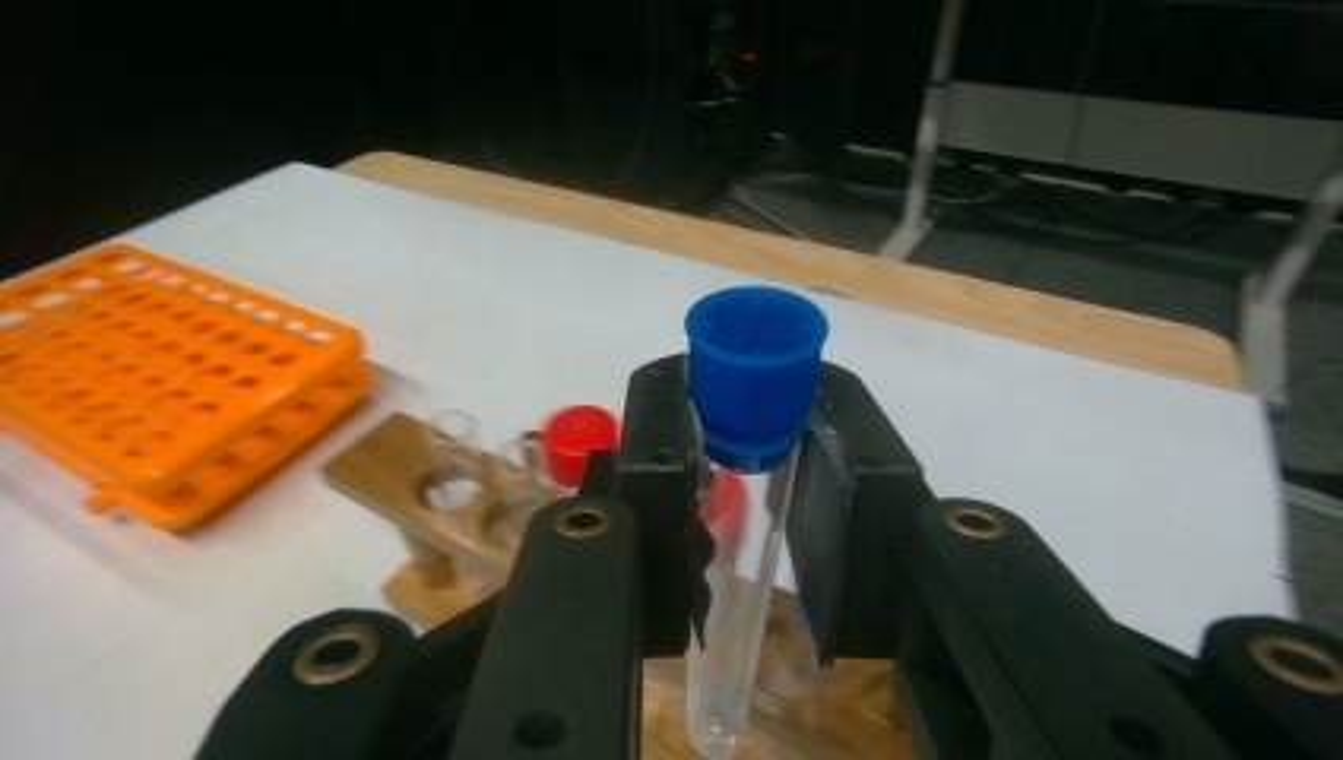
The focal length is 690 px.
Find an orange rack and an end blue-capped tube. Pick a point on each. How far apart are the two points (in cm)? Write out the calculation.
Orange rack: pixel (175, 378), depth ~ 33.9 cm
End blue-capped tube: pixel (758, 330), depth ~ 7.7 cm
Difference in the image plane ~ 25.5 cm
Depth difference = 33.9 - 7.7 = 26.2 cm
Distance = sqrt(difference in the image plane**2 + depth difference**2) = sqrt(25.5**2 + 26.2**2) = 36.6 cm
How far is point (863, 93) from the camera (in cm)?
207.3
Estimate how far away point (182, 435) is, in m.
0.304
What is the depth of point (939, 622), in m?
0.061
